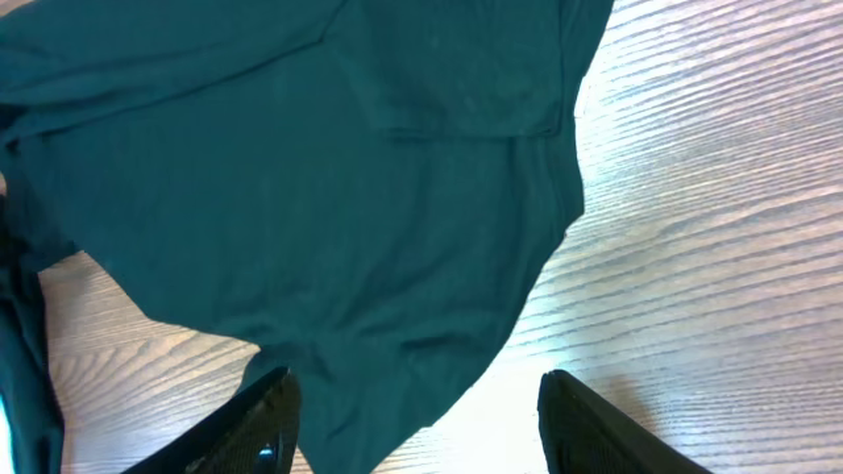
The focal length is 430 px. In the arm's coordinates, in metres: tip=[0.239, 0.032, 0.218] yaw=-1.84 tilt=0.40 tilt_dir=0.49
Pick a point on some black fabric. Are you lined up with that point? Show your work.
Black fabric: at (314, 186)
Going straight down, the gripper lands at: (506, 240)
Offset right in the image ≈ -0.157 m
Offset up in the image ≈ 0.036 m
Image right, in the arm's axes = (cos(yaw), sin(yaw)) = (cos(-1.84), sin(-1.84)) = (-0.266, -0.964)
Image up, in the arm's axes = (-sin(yaw), cos(yaw)) = (0.964, -0.266)
Move = offset right × image right + offset up × image up = -0.157 × (-0.266, -0.964) + 0.036 × (0.964, -0.266) = (0.076, 0.142) m
New position = tip + move = (0.239, 0.032) + (0.076, 0.142) = (0.315, 0.174) m
Distance to move = √(0.076² + 0.142²) = 0.161 m
Lined up (within 0.02 m)? 0.161 ≥ 0.02, so no
